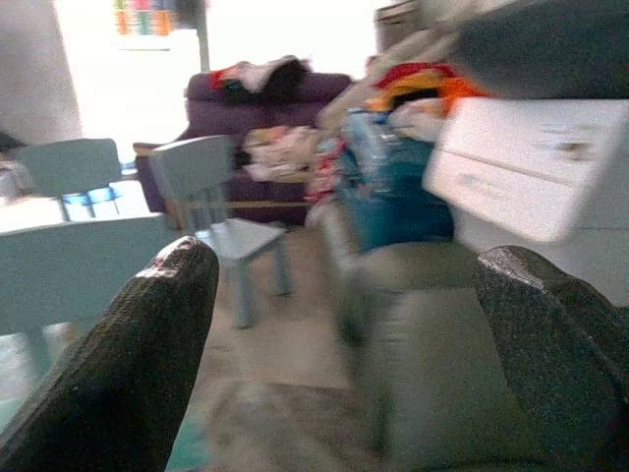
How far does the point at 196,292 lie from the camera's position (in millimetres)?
84

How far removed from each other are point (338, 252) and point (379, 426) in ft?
1.364

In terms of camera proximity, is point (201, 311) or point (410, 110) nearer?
point (201, 311)

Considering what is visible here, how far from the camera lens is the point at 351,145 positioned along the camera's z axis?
3.845 ft

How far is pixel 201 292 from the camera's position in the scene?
8.8 centimetres

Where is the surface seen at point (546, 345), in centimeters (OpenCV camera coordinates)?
(4.2, 2.1, 7.2)

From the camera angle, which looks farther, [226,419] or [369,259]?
[226,419]

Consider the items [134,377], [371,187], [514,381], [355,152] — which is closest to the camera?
[134,377]

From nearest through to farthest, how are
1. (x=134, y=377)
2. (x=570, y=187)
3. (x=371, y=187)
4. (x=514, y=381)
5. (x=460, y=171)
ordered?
1. (x=134, y=377)
2. (x=514, y=381)
3. (x=570, y=187)
4. (x=460, y=171)
5. (x=371, y=187)

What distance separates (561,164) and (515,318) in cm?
52.1

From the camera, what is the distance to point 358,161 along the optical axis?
1069mm

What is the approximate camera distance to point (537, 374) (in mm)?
77

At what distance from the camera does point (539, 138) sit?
55.5 cm

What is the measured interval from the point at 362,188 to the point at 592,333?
924 millimetres

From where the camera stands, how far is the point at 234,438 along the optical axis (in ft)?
3.079

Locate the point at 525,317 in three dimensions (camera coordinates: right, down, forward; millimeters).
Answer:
(41, 17, 79)

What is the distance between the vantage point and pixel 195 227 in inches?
56.05

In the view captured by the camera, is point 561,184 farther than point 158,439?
Yes

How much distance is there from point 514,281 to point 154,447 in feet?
0.245

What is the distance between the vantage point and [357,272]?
0.823 meters

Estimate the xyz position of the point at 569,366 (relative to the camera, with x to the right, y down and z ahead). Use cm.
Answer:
(4.3, 2.3, 6.8)

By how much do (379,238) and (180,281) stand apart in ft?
2.690
